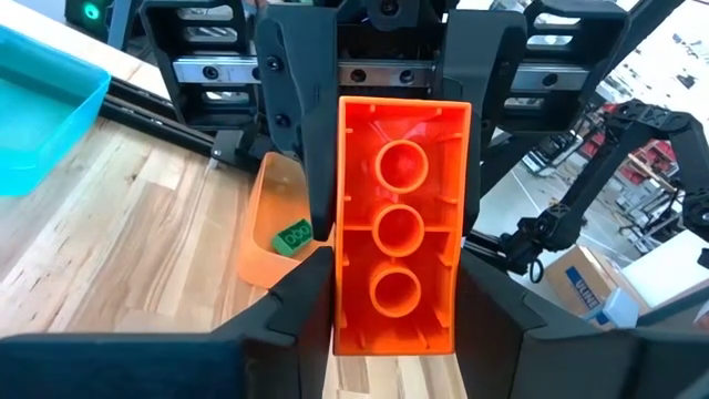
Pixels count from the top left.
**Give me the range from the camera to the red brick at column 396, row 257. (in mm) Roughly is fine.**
97 mm

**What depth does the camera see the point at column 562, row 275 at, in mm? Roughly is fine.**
2977 mm

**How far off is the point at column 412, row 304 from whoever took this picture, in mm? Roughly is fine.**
94 mm

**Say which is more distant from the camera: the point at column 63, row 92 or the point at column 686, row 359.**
the point at column 63, row 92

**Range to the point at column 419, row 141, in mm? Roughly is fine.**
97 mm

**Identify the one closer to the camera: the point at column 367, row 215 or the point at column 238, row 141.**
the point at column 367, row 215

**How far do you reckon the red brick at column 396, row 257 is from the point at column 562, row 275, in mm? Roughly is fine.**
3398 mm

